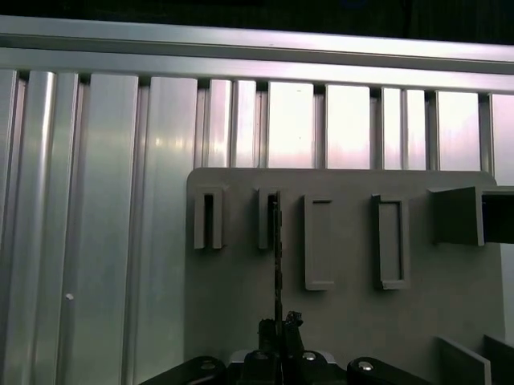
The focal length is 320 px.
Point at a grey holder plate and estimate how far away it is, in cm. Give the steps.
Pixel: (375, 289)
Edges: (185, 271), (501, 276)
Size in pixels = √((501 − 185)² + (276 − 271)²) = 316 px
Actual size ≈ 20.7 cm
Distance from the camera = focal length × actual size ÷ size in pixels = 320 × 20.7 ÷ 316 = 21.0 cm
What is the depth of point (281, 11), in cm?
103.6
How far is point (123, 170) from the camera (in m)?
0.205
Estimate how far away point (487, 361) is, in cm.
16.7
